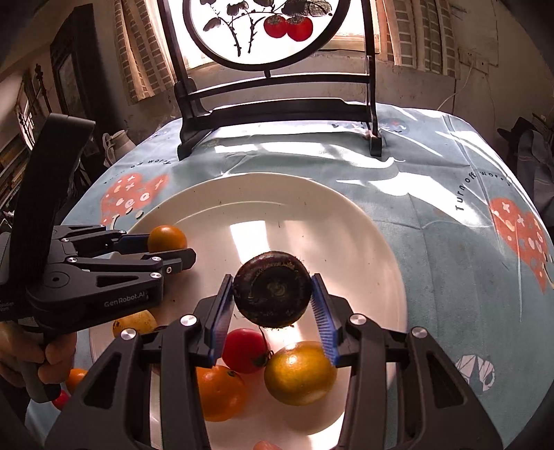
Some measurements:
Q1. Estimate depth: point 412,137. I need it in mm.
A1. 291 mm

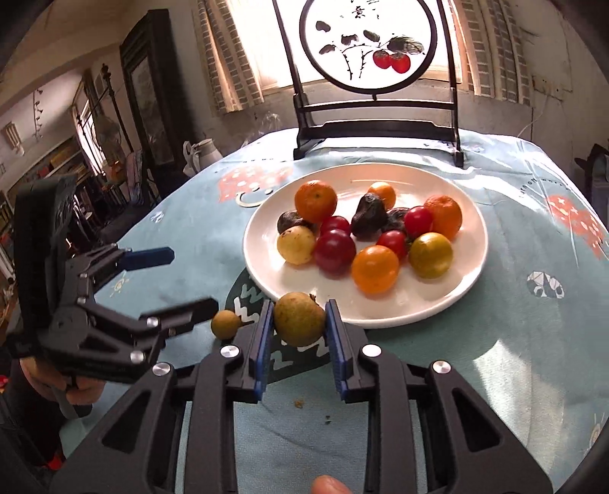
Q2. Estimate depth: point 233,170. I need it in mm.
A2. 484 mm

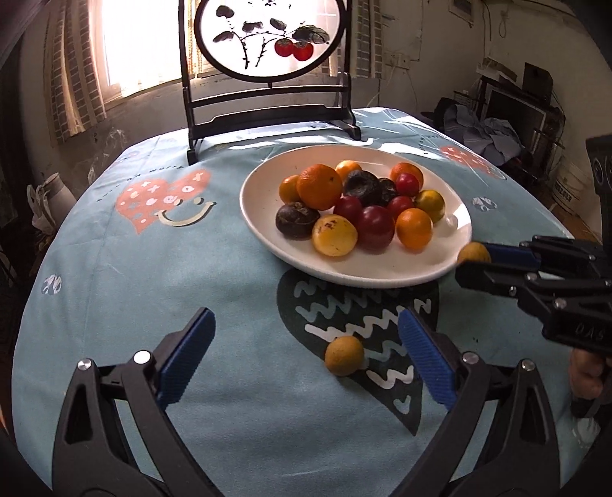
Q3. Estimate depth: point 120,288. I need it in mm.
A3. 175 mm

